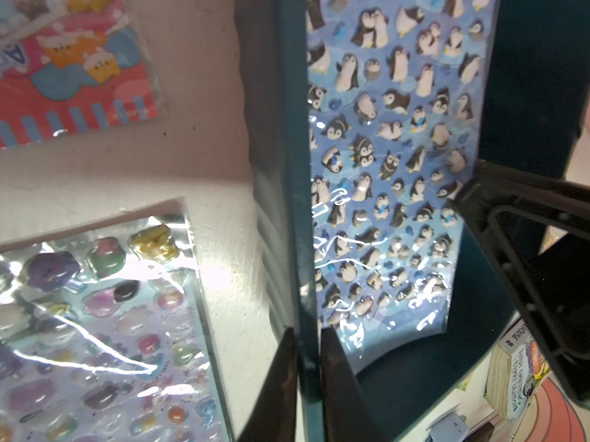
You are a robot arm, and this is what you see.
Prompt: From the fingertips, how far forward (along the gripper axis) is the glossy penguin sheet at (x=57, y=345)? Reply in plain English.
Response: That'd be 11 mm.

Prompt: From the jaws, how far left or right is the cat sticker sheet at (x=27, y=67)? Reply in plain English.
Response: 85 mm left or so.

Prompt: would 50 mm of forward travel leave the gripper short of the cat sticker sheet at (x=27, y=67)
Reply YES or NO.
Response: NO

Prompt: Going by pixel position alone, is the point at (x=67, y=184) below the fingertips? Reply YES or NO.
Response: NO.

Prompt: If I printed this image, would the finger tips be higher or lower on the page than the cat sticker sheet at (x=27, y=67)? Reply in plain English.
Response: The finger tips are lower in the image.

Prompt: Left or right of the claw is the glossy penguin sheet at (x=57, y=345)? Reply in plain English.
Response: Left, no doubt.

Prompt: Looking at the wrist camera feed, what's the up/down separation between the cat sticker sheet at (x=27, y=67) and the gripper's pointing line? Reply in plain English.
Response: 80 mm up in the tool frame.

